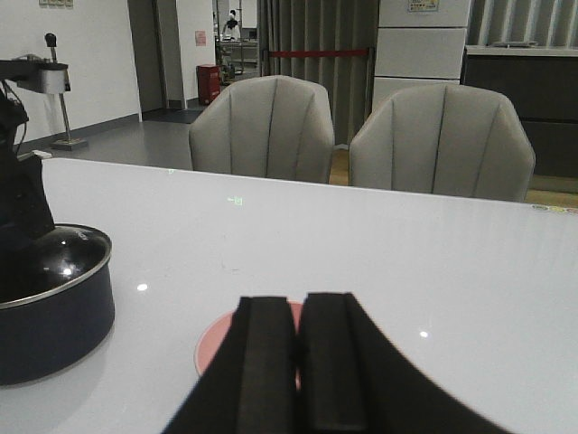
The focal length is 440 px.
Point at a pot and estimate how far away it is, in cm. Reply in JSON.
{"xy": [57, 305], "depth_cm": 40.1}
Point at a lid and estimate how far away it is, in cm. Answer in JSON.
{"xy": [65, 257], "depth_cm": 47.5}
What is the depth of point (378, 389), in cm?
7.6
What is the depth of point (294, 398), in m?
0.079
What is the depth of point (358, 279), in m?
0.591
